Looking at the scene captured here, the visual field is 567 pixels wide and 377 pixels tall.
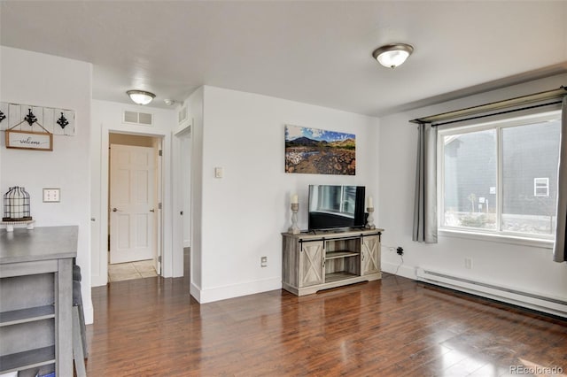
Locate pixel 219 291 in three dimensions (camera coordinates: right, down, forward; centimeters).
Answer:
(-76, 123, 378)

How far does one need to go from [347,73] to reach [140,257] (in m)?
4.71

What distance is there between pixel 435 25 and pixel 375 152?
3095 millimetres

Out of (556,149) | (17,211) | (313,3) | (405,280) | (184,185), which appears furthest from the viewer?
(184,185)

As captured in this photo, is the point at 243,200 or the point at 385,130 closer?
the point at 243,200

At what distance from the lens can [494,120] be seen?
151 inches

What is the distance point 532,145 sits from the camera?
3584mm

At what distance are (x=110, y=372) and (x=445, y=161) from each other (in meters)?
4.53

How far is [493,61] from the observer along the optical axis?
2953 millimetres

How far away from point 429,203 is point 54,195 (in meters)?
4.37

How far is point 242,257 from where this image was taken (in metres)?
3.97

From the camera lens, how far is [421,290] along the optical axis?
419 cm

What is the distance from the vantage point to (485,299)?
12.6 feet

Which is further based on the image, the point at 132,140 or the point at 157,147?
the point at 132,140

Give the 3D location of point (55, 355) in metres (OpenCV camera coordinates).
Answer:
(-1.32, 0.97, 1.84)

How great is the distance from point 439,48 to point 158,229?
172 inches

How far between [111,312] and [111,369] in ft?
3.92

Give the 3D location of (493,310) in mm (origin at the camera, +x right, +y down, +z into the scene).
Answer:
(2309, 1342, 3500)

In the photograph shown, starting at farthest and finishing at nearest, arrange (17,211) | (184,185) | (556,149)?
1. (184,185)
2. (556,149)
3. (17,211)

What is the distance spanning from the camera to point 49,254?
67.7 inches

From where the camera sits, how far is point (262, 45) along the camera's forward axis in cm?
265

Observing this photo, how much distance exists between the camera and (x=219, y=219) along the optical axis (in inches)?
150

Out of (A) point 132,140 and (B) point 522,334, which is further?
(A) point 132,140
